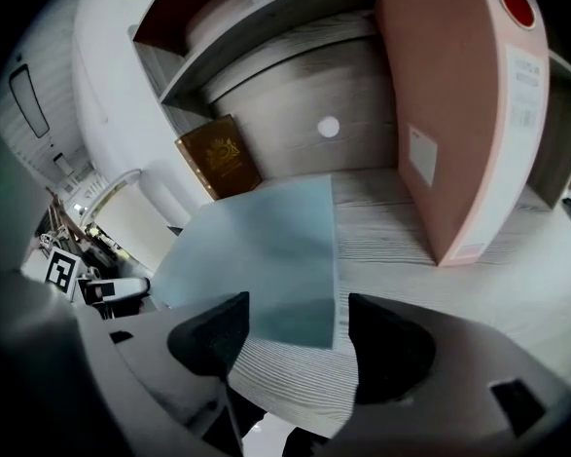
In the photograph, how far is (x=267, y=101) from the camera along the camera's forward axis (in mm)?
283

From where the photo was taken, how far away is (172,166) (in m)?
0.643

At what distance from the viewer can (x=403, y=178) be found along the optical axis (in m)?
0.239

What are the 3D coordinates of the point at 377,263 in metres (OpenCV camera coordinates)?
(0.115, 0.045, 0.161)

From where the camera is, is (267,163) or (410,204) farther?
(267,163)

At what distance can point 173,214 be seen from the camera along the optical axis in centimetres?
121.9

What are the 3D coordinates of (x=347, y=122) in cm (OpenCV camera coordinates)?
(13.1, -23.0, 25.7)

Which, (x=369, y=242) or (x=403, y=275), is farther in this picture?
(x=369, y=242)

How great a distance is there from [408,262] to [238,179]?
42.1 centimetres

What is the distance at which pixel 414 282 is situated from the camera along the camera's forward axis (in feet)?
0.410

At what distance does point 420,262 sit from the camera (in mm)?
134

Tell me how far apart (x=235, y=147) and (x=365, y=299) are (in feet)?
1.425

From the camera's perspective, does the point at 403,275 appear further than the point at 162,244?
No

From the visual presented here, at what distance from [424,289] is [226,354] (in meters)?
0.190

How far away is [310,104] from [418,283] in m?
0.372

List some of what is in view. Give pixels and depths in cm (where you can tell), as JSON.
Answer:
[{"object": "salmon-pink flat box", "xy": [459, 108]}, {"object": "brown gilt book", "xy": [221, 156], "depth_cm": 34.1}]

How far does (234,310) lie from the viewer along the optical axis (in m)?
0.075

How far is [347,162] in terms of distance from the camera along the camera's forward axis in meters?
0.326
